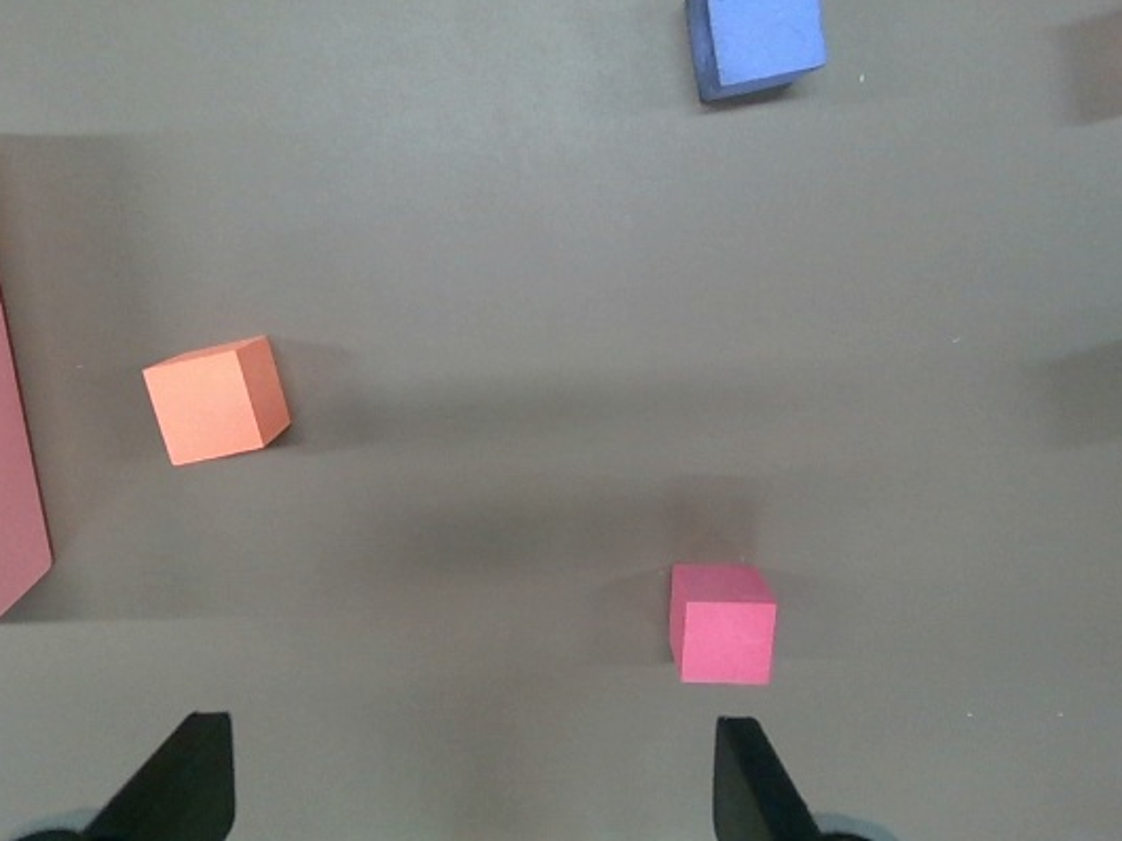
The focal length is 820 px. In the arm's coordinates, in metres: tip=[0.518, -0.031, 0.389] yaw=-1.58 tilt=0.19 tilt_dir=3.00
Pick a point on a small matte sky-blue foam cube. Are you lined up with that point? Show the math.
Small matte sky-blue foam cube: at (755, 13)
Where the gripper would land: (527, 353)
Offset right in the image ≈ 0.126 m
Offset up in the image ≈ 0.194 m
Image right, in the arm's axes = (cos(yaw), sin(yaw)) = (cos(-1.58), sin(-1.58)) = (-0.009, -1.000)
Image up, in the arm's axes = (-sin(yaw), cos(yaw)) = (1.000, -0.009)
Move = offset right · image right + offset up · image up = 0.126 · (-0.009, -1.000) + 0.194 · (1.000, -0.009) = (0.193, -0.128) m
New position = tip + move = (0.518, -0.031) + (0.193, -0.128) = (0.711, -0.159) m
Distance to move = √(0.193² + (-0.128)²) = 0.232 m
Lined up (within 0.02 m)? 0.232 ≥ 0.02, so no
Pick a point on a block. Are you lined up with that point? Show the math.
Block: at (218, 400)
Where the gripper would land: (527, 353)
Offset right in the image ≈ -0.186 m
Offset up in the image ≈ -0.014 m
Image right, in the arm's axes = (cos(yaw), sin(yaw)) = (cos(-1.58), sin(-1.58)) = (-0.009, -1.000)
Image up, in the arm's axes = (-sin(yaw), cos(yaw)) = (1.000, -0.009)
Move = offset right · image right + offset up · image up = -0.186 · (-0.009, -1.000) + (-0.014) · (1.000, -0.009) = (-0.012, 0.186) m
New position = tip + move = (0.518, -0.031) + (-0.012, 0.186) = (0.506, 0.155) m
Distance to move = √((-0.012)² + 0.186²) = 0.186 m
Lined up (within 0.02 m)? 0.186 ≥ 0.02, so no
